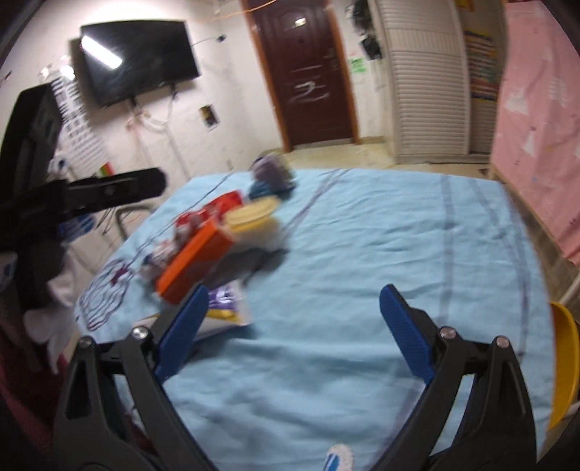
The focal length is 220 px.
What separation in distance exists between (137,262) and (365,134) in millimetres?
2590

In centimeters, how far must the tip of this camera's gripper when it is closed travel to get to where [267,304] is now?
5.9

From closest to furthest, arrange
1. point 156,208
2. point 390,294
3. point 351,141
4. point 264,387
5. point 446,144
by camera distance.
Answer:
1. point 390,294
2. point 264,387
3. point 156,208
4. point 446,144
5. point 351,141

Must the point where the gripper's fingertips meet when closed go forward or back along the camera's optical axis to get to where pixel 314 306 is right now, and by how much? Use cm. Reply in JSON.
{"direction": "forward", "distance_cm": 3.7}

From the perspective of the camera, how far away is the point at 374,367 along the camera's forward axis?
116 millimetres

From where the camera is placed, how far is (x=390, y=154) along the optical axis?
1.98 metres

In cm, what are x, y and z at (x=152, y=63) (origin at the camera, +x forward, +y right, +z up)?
(87.1, -87.2, 101.6)

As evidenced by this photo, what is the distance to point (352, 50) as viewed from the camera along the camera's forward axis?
66.59 inches

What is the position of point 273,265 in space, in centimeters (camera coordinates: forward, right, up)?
(21.1, -1.9, -3.6)

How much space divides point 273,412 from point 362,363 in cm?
6.6

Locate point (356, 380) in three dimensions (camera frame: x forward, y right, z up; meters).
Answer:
(0.112, 0.040, -0.096)

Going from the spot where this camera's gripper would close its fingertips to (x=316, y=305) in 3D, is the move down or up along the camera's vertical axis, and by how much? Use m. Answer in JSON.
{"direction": "down", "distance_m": 0.024}

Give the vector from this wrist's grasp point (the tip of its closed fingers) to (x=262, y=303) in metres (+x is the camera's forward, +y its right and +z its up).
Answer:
(0.049, -0.028, -0.027)

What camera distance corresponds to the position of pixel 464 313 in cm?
12.1

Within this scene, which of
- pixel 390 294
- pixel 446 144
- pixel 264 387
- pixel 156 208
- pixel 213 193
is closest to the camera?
pixel 390 294

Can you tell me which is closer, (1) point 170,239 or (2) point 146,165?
(1) point 170,239

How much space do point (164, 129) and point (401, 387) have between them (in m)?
1.57

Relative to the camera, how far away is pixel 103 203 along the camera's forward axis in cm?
9.4

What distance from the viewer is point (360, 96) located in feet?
6.66

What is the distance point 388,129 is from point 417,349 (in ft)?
7.37

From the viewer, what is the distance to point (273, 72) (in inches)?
80.22

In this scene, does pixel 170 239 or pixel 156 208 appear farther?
pixel 156 208

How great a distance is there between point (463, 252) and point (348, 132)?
8.257 feet

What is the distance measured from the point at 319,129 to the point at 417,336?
8.656 feet

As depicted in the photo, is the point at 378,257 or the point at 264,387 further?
the point at 378,257

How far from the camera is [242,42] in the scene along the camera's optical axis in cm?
177.6

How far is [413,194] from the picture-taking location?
0.789 ft
